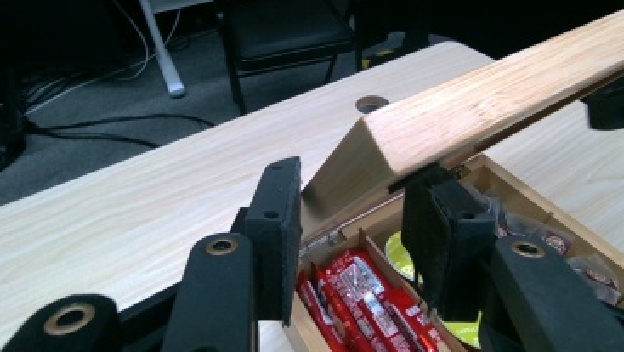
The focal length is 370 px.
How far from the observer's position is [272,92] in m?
1.69

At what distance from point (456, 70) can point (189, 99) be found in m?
1.38

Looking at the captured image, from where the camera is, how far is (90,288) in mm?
350

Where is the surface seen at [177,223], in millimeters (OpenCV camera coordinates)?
(-143, 51, 399)

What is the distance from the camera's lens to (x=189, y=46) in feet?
6.84

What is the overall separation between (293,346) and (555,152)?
0.38 meters

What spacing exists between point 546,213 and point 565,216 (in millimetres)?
13

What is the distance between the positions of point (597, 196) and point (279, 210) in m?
0.45

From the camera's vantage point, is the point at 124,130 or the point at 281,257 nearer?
the point at 281,257

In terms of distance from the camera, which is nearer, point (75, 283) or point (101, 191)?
point (75, 283)

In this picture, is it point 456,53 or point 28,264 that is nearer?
point 28,264

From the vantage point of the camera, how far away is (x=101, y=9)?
1472 mm

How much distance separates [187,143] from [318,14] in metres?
0.97

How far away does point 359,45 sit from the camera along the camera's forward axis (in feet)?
3.98

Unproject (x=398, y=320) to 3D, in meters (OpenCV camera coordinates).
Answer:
(0.056, 0.093, 0.236)

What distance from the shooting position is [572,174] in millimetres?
415

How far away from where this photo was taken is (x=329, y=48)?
1187mm

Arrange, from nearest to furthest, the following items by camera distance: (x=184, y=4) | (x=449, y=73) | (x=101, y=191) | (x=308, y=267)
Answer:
(x=308, y=267), (x=101, y=191), (x=449, y=73), (x=184, y=4)

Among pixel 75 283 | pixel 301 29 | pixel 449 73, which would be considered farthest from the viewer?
pixel 301 29

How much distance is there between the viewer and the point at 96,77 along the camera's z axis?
188.2cm

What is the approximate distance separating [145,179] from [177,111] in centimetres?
129.4

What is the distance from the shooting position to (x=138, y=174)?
0.46m

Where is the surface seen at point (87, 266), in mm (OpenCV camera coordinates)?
(-219, 88, 367)
